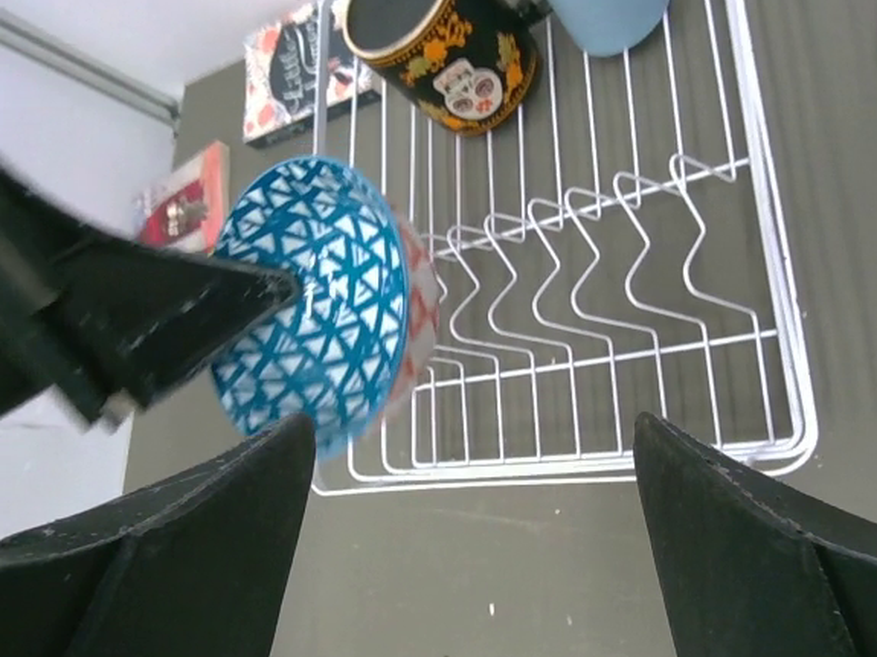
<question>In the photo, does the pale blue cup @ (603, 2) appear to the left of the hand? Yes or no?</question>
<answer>no</answer>
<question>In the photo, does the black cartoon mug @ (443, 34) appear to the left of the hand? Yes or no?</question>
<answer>yes</answer>
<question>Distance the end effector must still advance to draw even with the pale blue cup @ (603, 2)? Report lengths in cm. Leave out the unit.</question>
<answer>34.3</answer>
